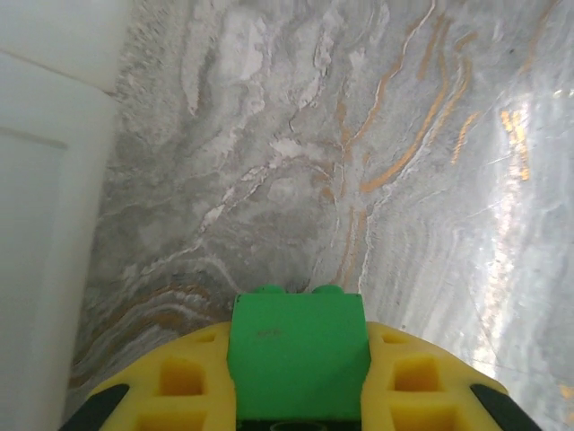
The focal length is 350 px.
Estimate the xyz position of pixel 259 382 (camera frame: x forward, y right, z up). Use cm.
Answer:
(6.3, -0.6, -3.0)

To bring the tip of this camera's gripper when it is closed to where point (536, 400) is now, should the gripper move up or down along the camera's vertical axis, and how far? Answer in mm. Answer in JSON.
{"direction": "down", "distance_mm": 21}

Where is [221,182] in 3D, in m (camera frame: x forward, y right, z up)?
(0.114, -0.023, 0.011)

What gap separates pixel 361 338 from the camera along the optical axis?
7.7cm

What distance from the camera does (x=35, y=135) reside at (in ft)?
0.250

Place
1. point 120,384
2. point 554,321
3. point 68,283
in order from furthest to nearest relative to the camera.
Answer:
point 554,321, point 68,283, point 120,384

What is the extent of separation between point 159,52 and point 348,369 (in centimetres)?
11.2

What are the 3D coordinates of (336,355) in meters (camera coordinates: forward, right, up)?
(0.075, 0.010, -0.030)

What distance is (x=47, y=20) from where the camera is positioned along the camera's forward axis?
0.075 meters

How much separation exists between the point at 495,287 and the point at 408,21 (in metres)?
0.088

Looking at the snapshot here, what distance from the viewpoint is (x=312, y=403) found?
6.9 cm

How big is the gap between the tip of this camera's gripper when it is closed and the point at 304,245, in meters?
0.032

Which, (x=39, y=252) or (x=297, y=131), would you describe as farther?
(x=297, y=131)

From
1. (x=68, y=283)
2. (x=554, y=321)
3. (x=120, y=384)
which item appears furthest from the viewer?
(x=554, y=321)

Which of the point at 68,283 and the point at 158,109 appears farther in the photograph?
the point at 158,109

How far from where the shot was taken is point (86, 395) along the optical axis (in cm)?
11.4

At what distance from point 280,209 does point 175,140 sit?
4.1 centimetres

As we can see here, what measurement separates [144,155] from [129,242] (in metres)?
0.029

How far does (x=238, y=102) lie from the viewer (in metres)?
0.114

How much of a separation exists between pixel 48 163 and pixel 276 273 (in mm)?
67

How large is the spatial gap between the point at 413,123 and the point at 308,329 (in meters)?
0.072

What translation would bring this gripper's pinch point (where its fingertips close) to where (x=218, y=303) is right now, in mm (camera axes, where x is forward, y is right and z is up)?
(20, -25, 7)

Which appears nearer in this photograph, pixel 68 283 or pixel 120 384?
pixel 120 384

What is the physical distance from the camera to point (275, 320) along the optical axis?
0.082 meters

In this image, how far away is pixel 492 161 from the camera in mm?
109

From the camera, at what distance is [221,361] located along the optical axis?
72mm

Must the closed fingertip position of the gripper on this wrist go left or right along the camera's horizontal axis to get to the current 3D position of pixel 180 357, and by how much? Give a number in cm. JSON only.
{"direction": "left", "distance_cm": 2.4}
